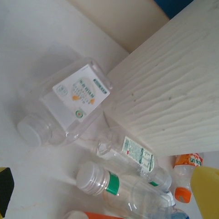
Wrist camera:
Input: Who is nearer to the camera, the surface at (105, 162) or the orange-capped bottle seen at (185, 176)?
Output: the surface at (105, 162)
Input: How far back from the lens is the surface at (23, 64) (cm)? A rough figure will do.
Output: 27cm
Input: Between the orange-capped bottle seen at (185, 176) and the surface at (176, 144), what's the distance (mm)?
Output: 143mm
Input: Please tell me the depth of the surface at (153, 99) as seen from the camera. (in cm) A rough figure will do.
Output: 28cm
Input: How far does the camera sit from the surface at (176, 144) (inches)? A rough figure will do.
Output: 12in
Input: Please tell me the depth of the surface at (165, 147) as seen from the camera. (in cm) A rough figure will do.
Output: 31cm
